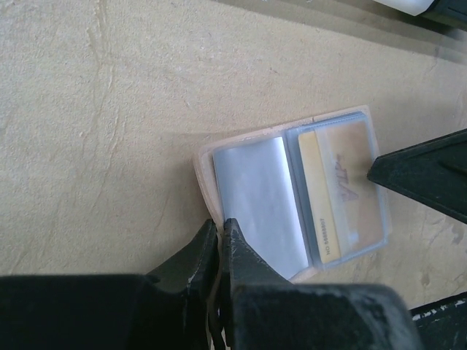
| lateral correction for the card holder near 302,200 | Right |
| forward TCP travel left to the card holder near 302,200 | 1.1 inches |
